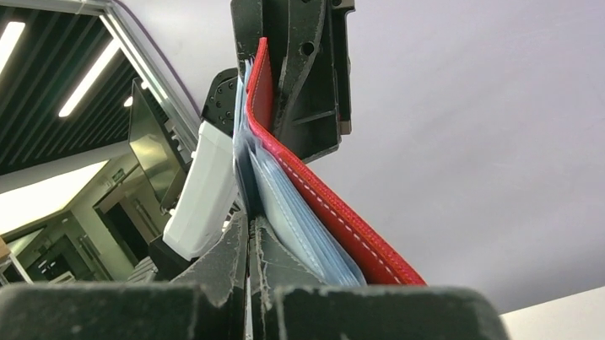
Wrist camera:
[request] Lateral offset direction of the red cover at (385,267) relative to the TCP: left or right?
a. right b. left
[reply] a
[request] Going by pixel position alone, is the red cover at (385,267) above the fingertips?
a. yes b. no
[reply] b
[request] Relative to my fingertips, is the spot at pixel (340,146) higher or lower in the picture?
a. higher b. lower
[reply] a
